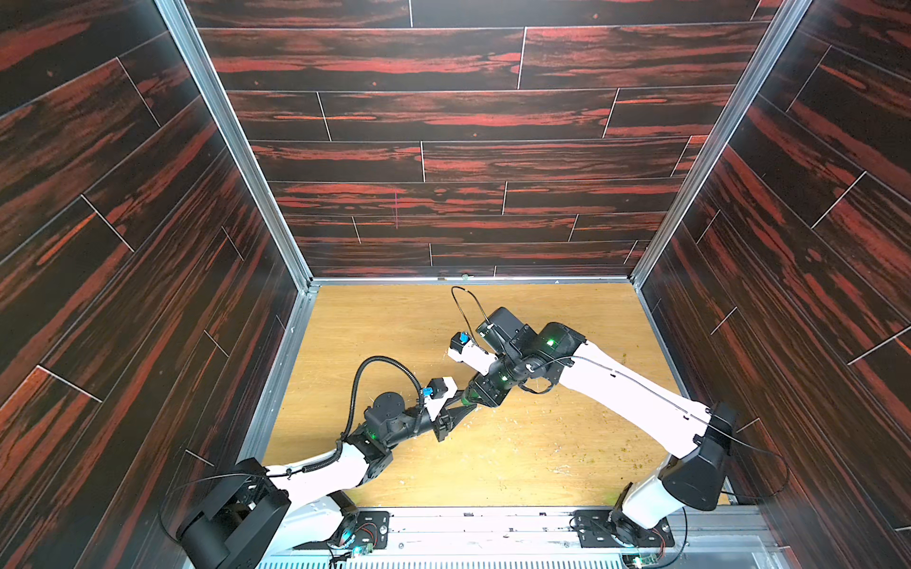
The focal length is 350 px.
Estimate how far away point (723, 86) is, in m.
0.783
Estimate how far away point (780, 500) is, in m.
0.727
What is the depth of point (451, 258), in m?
1.180
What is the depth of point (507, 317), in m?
0.575
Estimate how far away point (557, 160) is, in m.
0.909
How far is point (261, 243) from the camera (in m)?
1.012
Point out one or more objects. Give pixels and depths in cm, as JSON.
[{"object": "front aluminium rail", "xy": [420, 537], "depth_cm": 74.9}]
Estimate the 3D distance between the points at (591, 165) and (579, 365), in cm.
66.5
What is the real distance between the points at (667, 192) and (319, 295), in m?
1.129
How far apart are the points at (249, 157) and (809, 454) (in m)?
1.390
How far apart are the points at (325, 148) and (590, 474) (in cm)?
103.3
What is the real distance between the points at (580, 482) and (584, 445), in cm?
9.0
